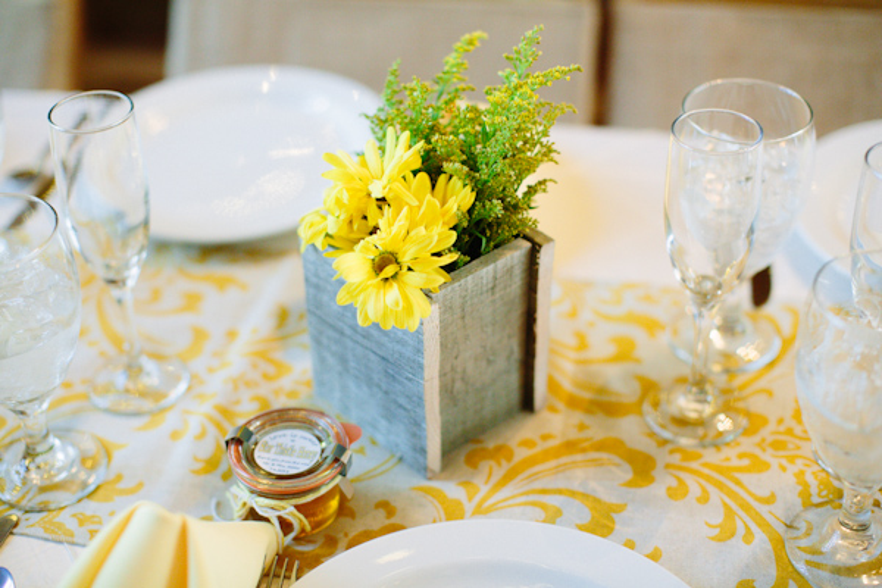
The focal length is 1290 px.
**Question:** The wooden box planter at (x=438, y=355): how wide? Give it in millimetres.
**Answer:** 130 millimetres

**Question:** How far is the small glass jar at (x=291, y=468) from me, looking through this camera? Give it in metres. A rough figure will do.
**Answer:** 0.65 metres

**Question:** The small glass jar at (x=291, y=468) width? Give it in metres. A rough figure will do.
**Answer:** 0.06 metres

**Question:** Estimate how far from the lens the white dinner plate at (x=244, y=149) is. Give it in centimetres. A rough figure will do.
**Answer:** 92 centimetres

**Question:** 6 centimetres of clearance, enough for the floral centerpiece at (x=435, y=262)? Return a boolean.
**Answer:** false

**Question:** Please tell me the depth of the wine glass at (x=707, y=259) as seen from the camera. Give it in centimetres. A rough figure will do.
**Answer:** 68 centimetres

